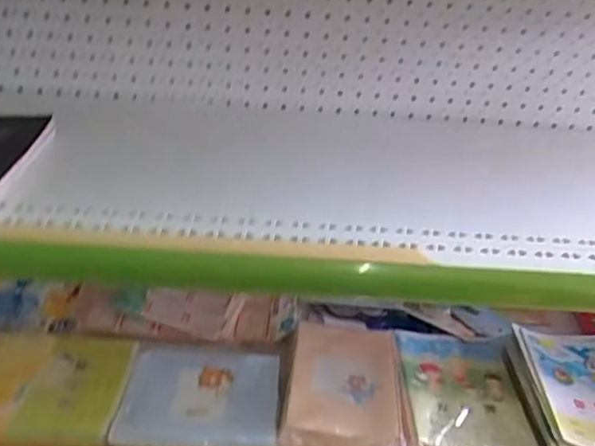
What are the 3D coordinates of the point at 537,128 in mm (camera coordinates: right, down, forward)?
(322, -127, 799)

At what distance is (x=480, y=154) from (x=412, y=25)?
203 mm

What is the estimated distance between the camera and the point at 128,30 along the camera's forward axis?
2.490 feet

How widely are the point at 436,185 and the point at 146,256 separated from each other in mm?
466

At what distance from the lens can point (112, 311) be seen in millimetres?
819

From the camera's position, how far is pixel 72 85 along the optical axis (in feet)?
2.63

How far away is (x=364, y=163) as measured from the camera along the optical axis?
826 millimetres

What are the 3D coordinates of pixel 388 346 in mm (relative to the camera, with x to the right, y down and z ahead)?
(119, 161, 794)

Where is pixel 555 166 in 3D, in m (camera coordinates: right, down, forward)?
(0.358, -0.078, 0.827)

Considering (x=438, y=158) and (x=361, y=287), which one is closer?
(x=361, y=287)

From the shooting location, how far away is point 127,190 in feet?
2.90

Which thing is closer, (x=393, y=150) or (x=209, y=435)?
(x=209, y=435)

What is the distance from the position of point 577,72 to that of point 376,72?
25.6 centimetres

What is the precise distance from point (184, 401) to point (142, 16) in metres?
0.46

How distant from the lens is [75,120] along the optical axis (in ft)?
2.71

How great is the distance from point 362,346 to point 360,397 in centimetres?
8.9

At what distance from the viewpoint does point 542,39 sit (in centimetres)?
72.4

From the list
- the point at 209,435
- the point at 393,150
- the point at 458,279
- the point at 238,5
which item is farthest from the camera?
the point at 393,150

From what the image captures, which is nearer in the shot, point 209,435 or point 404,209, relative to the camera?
point 209,435

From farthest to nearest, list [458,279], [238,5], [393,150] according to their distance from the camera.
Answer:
[393,150], [238,5], [458,279]

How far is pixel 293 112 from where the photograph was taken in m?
0.80

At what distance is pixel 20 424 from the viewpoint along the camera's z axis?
659mm

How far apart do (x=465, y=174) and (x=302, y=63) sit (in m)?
0.27
